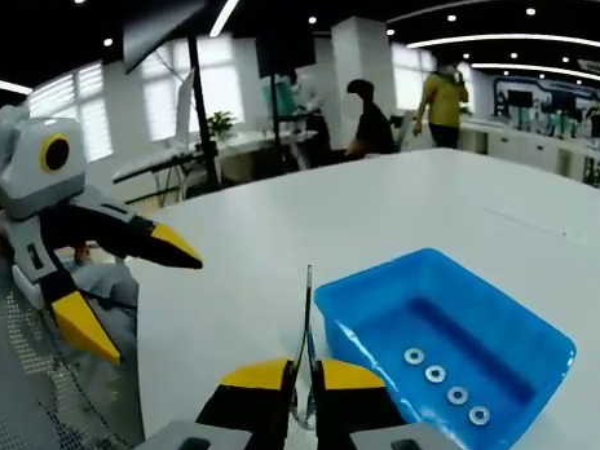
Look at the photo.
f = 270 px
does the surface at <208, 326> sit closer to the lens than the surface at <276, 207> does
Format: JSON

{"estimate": true}

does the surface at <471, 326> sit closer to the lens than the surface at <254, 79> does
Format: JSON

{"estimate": true}

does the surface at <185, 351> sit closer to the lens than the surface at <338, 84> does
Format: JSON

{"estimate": true}

